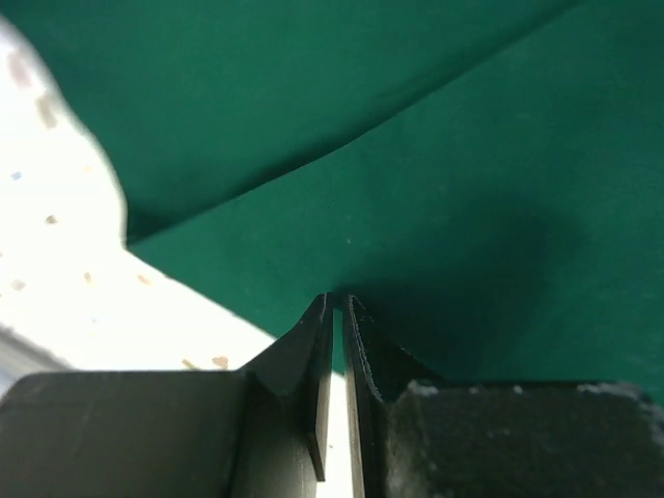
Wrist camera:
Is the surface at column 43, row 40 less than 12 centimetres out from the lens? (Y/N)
N
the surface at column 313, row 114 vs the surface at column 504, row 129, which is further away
the surface at column 313, row 114
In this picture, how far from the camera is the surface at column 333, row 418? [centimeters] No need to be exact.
25 centimetres
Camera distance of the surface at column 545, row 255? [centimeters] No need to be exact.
12 centimetres
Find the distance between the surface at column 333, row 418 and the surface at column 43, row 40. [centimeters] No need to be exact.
25 centimetres
